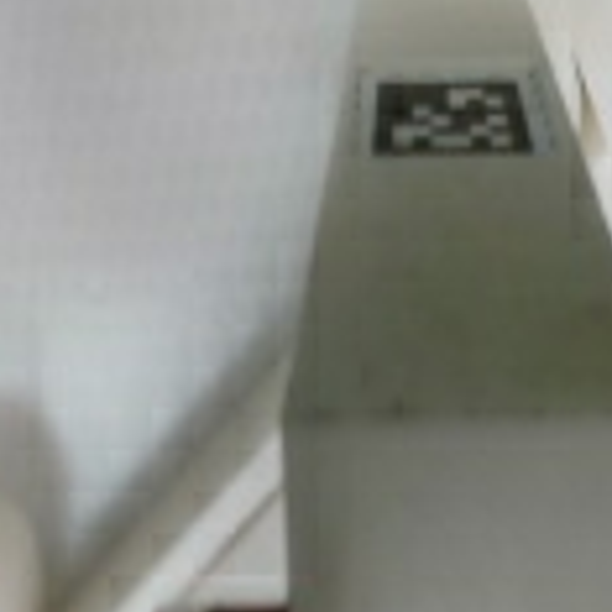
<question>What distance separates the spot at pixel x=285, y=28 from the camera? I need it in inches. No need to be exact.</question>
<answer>8</answer>
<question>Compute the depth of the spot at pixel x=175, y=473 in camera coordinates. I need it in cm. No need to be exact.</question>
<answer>24</answer>
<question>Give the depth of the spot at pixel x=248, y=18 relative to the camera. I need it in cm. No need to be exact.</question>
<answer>20</answer>
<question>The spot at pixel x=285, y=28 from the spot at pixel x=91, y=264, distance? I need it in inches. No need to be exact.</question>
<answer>3</answer>
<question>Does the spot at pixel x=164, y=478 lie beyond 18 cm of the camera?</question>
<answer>yes</answer>
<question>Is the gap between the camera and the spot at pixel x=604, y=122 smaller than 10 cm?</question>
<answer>no</answer>
